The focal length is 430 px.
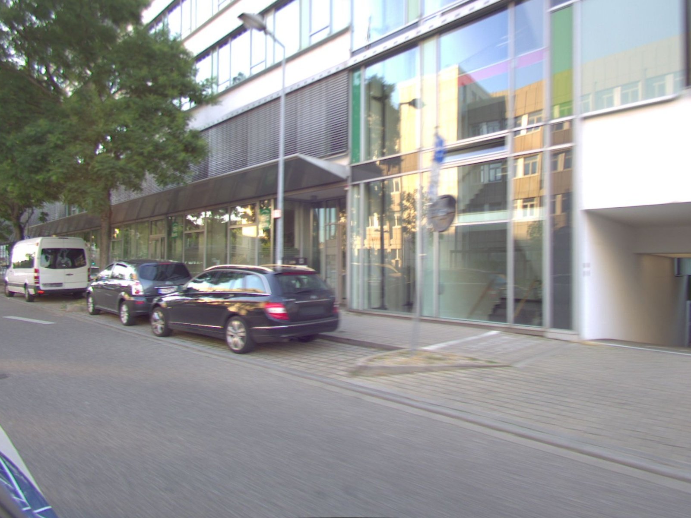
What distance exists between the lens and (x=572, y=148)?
805 centimetres

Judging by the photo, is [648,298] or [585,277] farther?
[648,298]

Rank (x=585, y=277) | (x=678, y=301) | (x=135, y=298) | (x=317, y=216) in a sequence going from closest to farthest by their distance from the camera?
(x=585, y=277) → (x=135, y=298) → (x=317, y=216) → (x=678, y=301)

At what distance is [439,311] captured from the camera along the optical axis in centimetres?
1087

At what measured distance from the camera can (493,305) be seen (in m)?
13.2

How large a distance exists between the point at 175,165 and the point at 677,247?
13.5 meters

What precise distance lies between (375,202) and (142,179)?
6.50 metres

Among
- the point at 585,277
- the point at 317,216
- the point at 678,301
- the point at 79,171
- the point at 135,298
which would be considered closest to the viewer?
the point at 585,277

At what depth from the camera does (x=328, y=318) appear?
737 centimetres

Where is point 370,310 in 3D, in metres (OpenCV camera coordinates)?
(0.72, 1.41, 12.13)

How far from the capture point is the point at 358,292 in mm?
12021

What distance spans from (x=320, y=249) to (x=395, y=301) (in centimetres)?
369

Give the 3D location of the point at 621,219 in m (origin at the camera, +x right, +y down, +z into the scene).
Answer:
(6.26, -0.88, 9.73)

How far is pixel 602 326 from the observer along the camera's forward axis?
8.99 metres

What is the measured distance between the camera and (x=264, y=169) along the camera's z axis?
1199cm

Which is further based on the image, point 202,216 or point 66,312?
point 202,216

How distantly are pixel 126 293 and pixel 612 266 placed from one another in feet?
37.1

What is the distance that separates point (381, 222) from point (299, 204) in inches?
153

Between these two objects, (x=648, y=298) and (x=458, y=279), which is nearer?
(x=458, y=279)

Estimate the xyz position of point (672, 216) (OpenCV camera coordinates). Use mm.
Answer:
(6946, -876, 9092)

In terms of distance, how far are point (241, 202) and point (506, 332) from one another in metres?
10.5

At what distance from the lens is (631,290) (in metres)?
11.2

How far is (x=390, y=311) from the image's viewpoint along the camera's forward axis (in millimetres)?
13123
